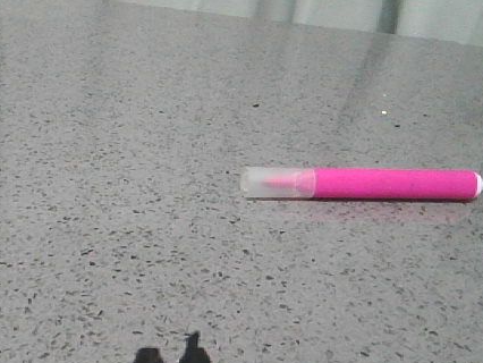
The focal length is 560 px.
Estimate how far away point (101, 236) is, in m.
0.238
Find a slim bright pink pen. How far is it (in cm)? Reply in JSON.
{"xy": [262, 183], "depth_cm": 27.9}
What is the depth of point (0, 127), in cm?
31.0
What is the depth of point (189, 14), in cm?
57.0
